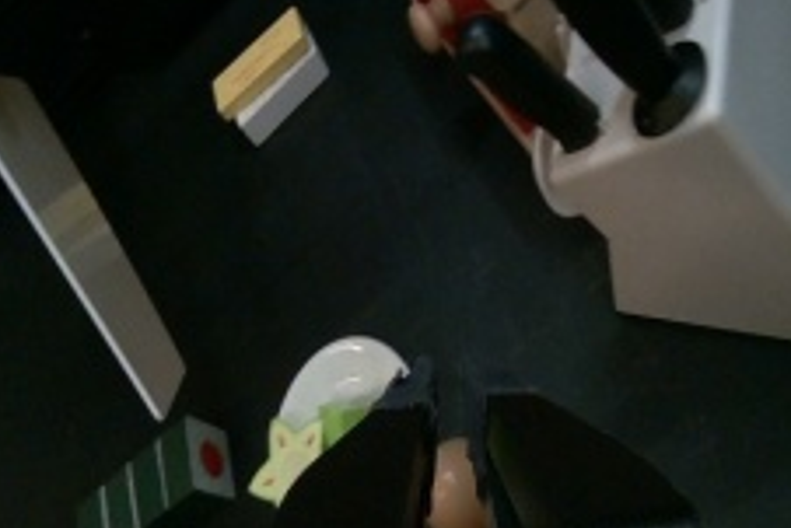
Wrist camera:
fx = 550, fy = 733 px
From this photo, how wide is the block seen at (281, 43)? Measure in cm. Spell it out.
three centimetres
